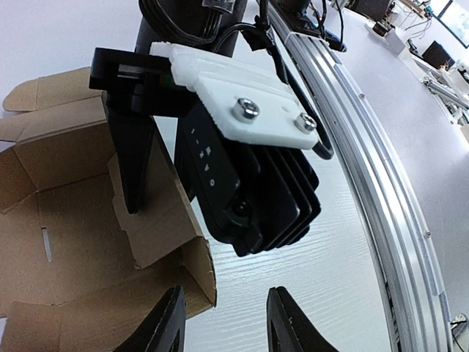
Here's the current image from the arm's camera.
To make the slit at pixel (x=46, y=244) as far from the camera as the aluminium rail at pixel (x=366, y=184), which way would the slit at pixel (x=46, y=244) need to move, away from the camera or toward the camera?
Away from the camera.
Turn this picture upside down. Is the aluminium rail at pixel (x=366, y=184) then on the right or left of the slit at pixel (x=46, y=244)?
Left.
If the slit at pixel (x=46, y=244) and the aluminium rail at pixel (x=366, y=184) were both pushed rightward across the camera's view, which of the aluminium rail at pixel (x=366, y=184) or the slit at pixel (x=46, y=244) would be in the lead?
The aluminium rail.
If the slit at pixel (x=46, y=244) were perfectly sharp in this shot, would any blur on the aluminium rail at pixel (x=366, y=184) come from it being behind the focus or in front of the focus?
Behind the focus.
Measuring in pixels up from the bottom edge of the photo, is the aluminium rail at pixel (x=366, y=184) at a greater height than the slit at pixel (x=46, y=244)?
Yes.
